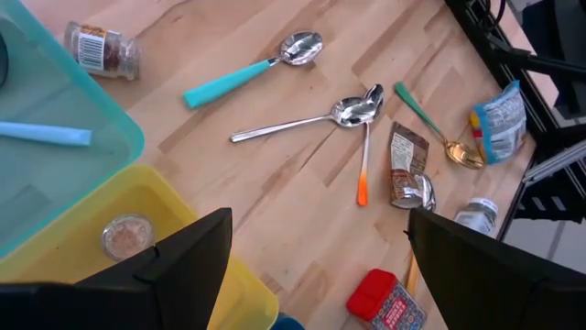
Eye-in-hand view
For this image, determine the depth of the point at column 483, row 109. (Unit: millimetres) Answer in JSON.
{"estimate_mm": 501}
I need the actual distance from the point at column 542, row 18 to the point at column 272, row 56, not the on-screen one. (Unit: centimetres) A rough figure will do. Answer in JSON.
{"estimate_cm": 162}
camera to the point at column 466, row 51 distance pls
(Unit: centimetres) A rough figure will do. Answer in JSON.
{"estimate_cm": 56}
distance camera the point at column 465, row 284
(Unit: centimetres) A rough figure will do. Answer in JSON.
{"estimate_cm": 8}
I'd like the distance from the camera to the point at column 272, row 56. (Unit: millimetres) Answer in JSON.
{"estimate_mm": 373}
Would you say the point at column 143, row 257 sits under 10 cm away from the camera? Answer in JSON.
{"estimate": true}
